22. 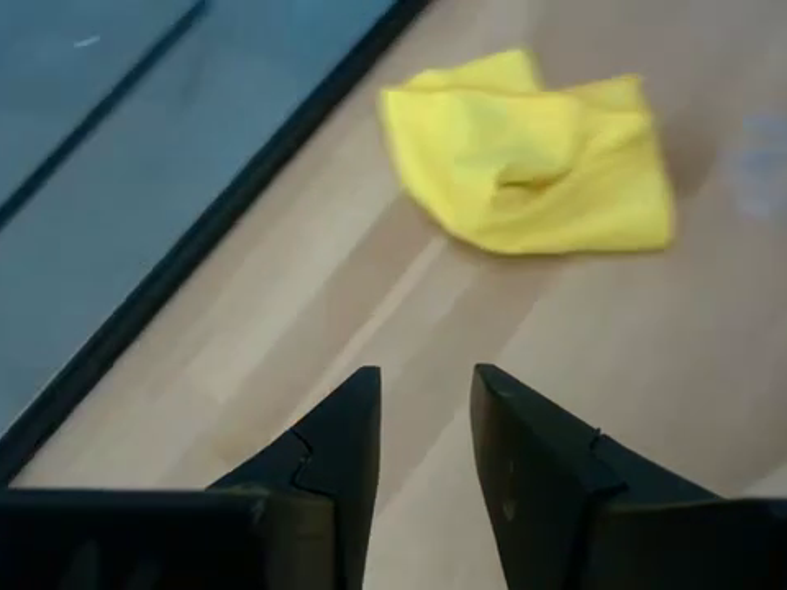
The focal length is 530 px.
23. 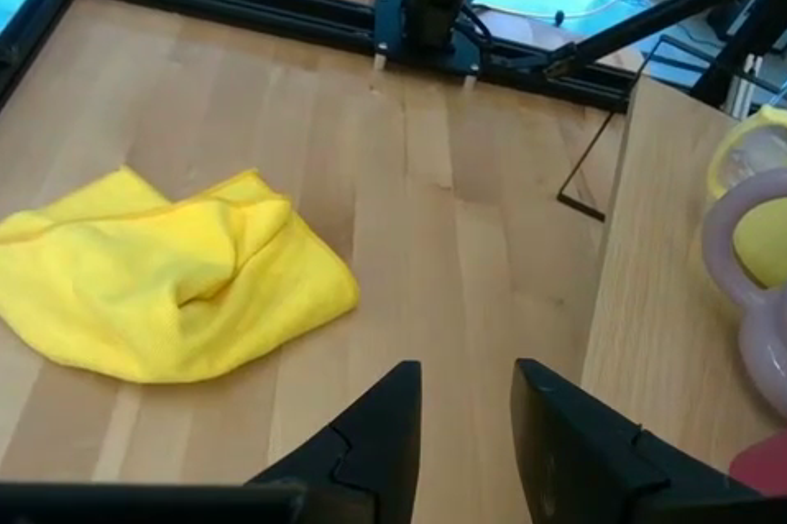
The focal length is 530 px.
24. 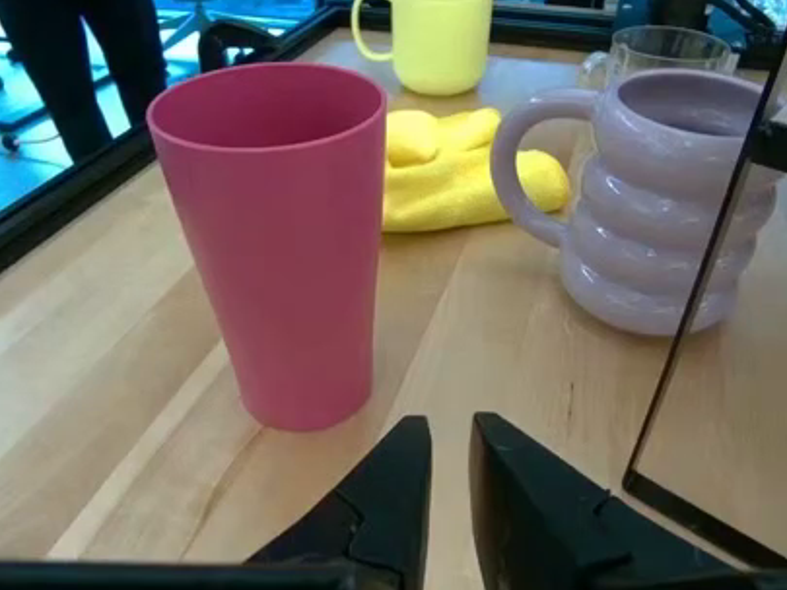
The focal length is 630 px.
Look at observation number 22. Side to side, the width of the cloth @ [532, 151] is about 21 centimeters.
